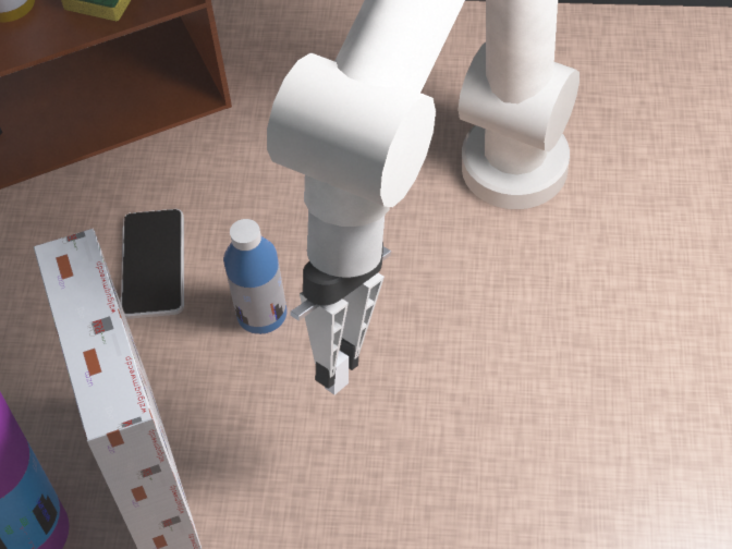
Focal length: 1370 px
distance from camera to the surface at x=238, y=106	1.67 m.
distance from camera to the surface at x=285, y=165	1.10 m.
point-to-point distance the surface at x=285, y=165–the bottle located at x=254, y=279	0.32 m.
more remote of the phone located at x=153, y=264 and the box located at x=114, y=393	The phone.
